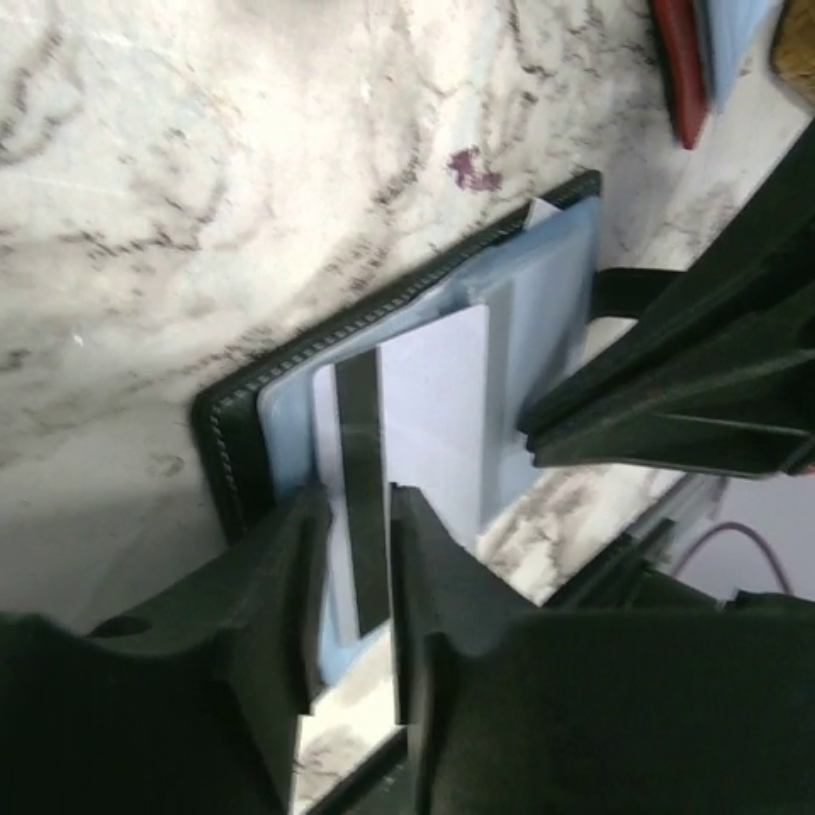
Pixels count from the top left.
[request] fingers to the card holder seen at column 221, row 440 how far
A rough figure will do.
[reply] It measures 4 cm.
[request] Is the grey card seen at column 430, row 399 left or right of the robot hand?
[reply] Right.
[request] From the fingertips, how far forward (along the gripper axis) is the grey card seen at column 430, row 399? A rough figure will do.
[reply] 3 cm from the fingertips.
